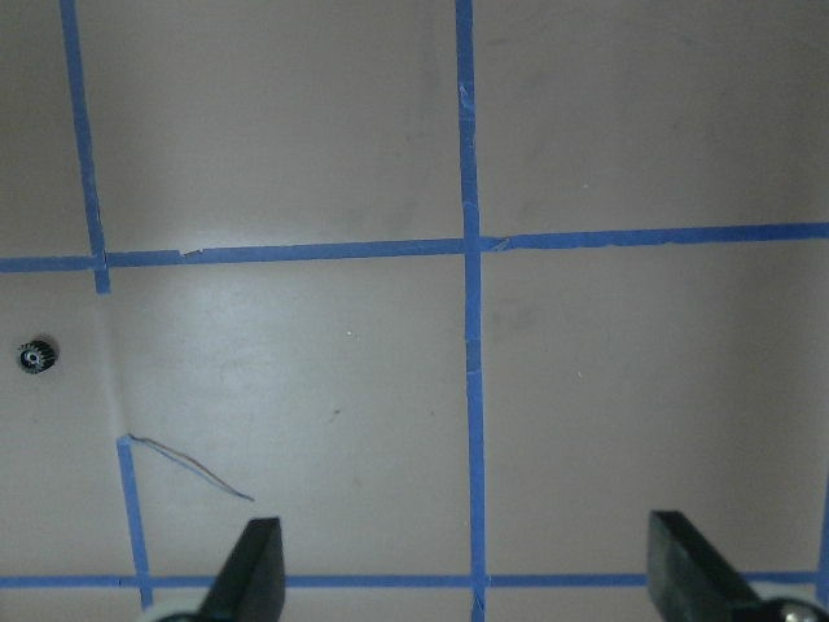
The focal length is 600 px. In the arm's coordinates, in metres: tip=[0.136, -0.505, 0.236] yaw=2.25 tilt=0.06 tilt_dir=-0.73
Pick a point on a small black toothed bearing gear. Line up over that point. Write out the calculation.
Small black toothed bearing gear: pixel (35, 355)
Spot straight below the gripper: (457, 353)
Offset right in the picture ~ -0.286 m
Offset up in the picture ~ 0.002 m
Picture right, in the arm's axes = (cos(yaw), sin(yaw)) = (cos(2.25), sin(2.25)) = (-0.628, 0.778)
Picture up, in the arm's axes = (-sin(yaw), cos(yaw)) = (-0.778, -0.628)
Move = offset right * picture right + offset up * picture up = -0.286 * (-0.628, 0.778) + 0.002 * (-0.778, -0.628) = (0.178, -0.224) m
New position = tip + move = (0.136, -0.505) + (0.178, -0.224) = (0.314, -0.729) m
Distance to move = sqrt(0.178**2 + (-0.224)**2) = 0.286 m
Already lined up (within 0.02 m)? 0.286 >= 0.02, so no
